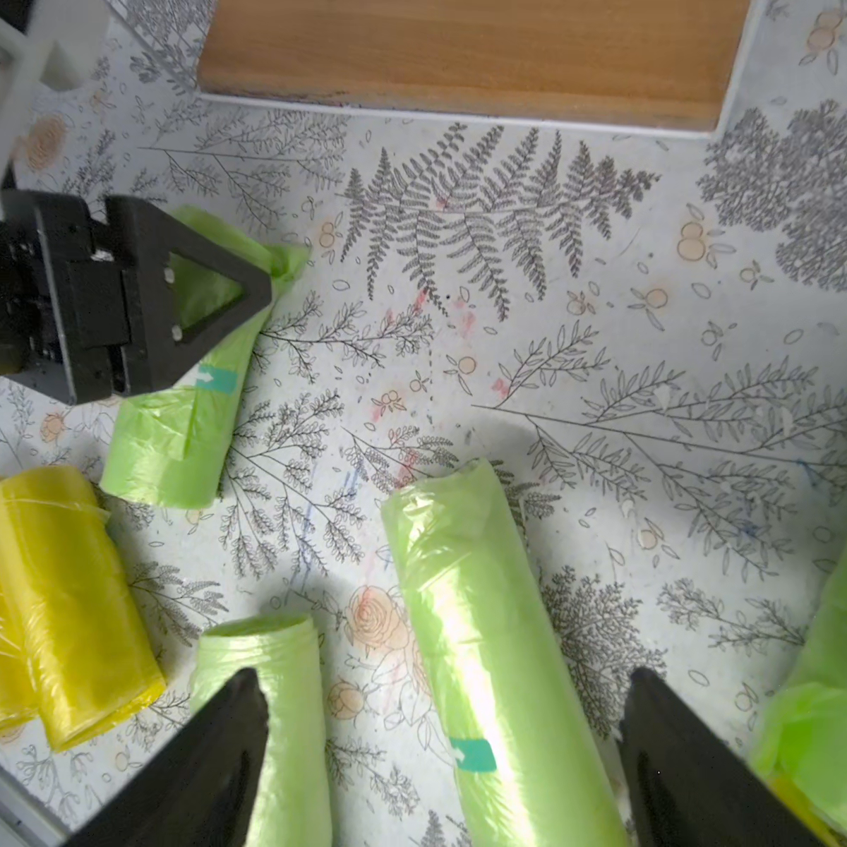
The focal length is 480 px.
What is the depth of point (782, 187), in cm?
19.8
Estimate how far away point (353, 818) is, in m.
0.22
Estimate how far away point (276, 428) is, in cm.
25.8
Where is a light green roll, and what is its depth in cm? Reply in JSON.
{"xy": [536, 798], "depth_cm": 16.1}
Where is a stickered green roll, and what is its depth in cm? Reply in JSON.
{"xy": [273, 642], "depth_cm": 20.2}
